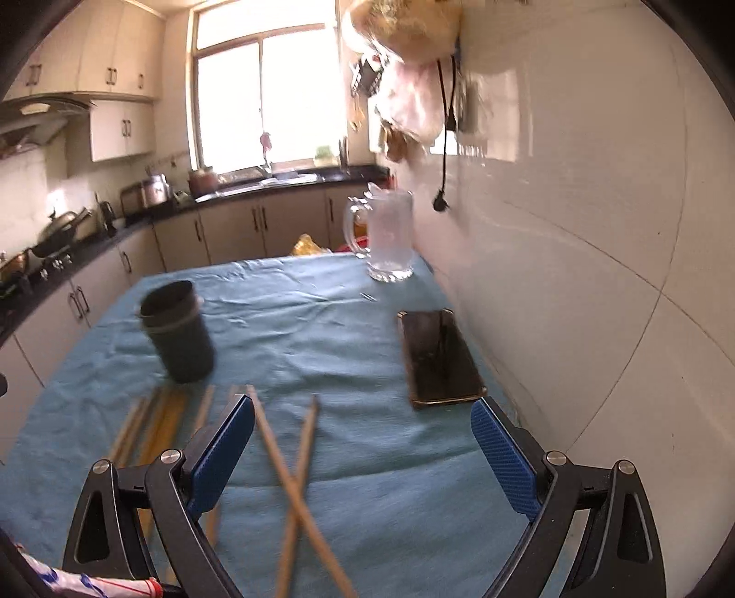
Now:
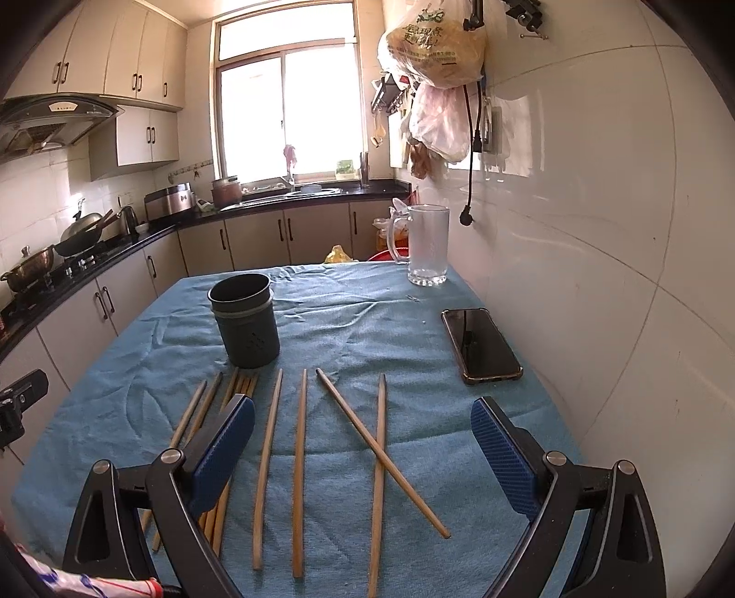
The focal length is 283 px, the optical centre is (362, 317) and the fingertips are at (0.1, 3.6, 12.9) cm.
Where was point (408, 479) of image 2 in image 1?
[323, 527]
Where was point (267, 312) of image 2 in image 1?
[195, 323]
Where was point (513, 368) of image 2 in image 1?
[473, 389]
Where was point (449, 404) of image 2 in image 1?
[388, 434]
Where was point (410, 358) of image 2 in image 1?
[352, 374]
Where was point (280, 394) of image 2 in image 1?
[208, 414]
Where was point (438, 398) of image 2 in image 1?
[376, 426]
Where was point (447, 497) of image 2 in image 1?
[368, 551]
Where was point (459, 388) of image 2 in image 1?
[404, 414]
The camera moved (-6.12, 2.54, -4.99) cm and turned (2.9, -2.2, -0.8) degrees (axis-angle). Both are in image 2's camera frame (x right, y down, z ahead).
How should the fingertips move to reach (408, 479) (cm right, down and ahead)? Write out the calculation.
In image 1: (323, 527)
Lens distortion: too large to triangulate
Depth ≈ 20.8 cm
Right of the camera ≈ 3.9 cm
Down from the camera ≈ 13.5 cm
From the fingertips = (right, down, depth) - fingertips = (3.9, 13.5, 20.8) - (0.1, 3.6, 12.9) = (3.8, 9.9, 7.9) cm
Is that point where the fingertips would close? no
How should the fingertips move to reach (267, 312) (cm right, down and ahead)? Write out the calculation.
In image 1: (195, 323)
Lens distortion: too large to triangulate
Depth ≈ 32.9 cm
Right of the camera ≈ -11.6 cm
Down from the camera ≈ -0.7 cm
From the fingertips = (right, down, depth) - fingertips = (-11.6, -0.7, 32.9) - (0.1, 3.6, 12.9) = (-11.7, -4.3, 20.0) cm
Is that point where the fingertips would close? no
